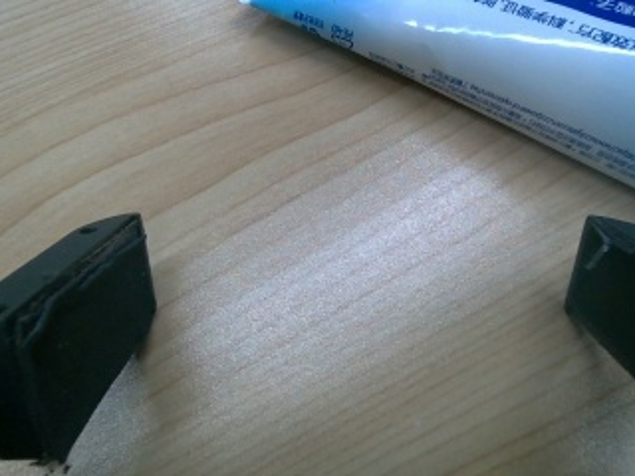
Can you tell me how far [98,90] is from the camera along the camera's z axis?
0.123 meters

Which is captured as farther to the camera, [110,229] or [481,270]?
[481,270]

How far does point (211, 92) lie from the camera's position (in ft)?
0.402

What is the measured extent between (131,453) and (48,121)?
8.9 cm

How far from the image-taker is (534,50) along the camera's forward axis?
0.305 ft

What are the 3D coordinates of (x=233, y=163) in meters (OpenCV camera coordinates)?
(-0.022, -0.020, 0.114)

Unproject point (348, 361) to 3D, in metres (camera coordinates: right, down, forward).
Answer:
(0.007, 0.027, 0.094)

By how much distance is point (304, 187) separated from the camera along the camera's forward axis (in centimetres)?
11.1

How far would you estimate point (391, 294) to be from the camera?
0.100 metres

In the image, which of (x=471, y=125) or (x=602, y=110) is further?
(x=471, y=125)

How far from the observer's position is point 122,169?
0.113 metres

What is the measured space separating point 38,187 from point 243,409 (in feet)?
0.252

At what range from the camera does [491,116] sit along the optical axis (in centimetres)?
11.1

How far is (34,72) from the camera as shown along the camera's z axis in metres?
0.125

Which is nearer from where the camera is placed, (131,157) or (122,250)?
(122,250)

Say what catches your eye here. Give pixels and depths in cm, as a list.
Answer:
- tube (558, 70): 9.2 cm

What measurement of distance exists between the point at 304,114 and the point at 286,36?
0.030 m

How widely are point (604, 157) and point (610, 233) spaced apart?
50mm
